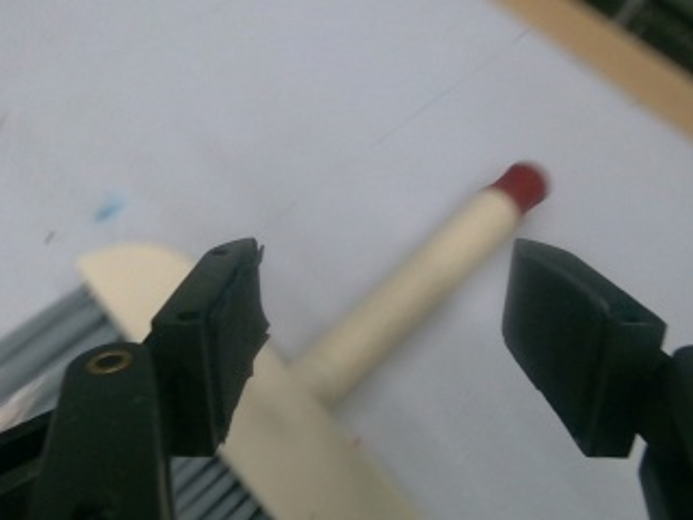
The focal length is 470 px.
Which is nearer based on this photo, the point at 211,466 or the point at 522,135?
the point at 211,466

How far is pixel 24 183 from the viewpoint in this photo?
185 millimetres

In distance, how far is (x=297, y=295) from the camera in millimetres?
186

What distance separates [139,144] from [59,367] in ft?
0.333

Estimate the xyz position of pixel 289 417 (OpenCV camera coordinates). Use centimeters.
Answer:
(-1.7, 4.7, 14.0)

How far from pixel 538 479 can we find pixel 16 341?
185 mm

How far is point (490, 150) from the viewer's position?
9.56 inches

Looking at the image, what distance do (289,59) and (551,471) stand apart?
0.734 ft

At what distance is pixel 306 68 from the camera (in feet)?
0.806

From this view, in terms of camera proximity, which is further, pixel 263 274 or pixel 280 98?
pixel 280 98

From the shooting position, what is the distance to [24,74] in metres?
0.210

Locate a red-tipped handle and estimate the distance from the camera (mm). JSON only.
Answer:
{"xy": [419, 293], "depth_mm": 186}

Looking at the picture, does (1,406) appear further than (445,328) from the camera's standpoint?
No

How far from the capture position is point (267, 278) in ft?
0.613

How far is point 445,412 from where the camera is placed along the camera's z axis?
176 mm

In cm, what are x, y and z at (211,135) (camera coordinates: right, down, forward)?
(-6.2, -5.7, 21.4)

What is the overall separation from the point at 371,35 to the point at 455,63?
51 mm

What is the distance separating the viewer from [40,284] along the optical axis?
0.168m
